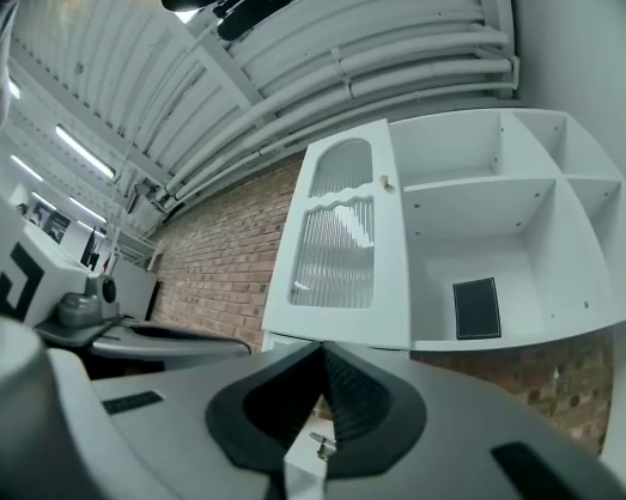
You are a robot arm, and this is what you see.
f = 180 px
[request] Give me the range from the camera to point column 244, row 293. No need to be exact.
[reply] 93 centimeters
[request] Let me know the depth of point column 424, row 274. No need to be exact.
[reply] 48 centimeters
[request] Does point column 338, row 213 appear closer to the camera than point column 292, row 135 in this picture?
[reply] yes
[request] As seen in the photo, which lies farther from the camera: point column 318, row 232 or point column 449, row 157?
[reply] point column 449, row 157
[request] I want to know how far point column 396, row 122 is from the camera. No need to be exact.
[reply] 48 centimeters
[request] From point column 449, row 157, how far is point column 244, row 293? No need to be exact.
[reply] 112 centimeters
